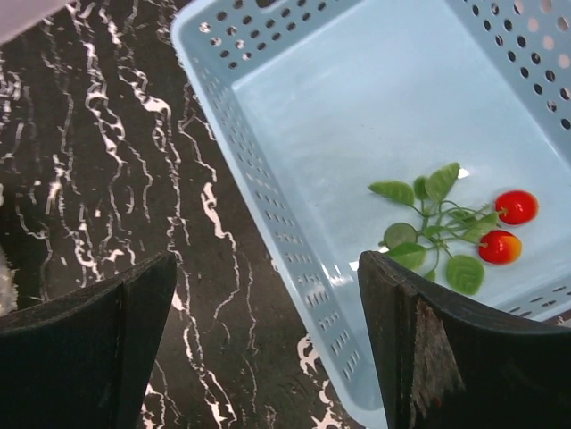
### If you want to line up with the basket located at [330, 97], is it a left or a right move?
right

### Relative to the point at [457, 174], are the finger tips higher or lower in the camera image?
lower

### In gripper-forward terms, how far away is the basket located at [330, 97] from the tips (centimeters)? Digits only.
18.3

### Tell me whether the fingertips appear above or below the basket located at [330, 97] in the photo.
below

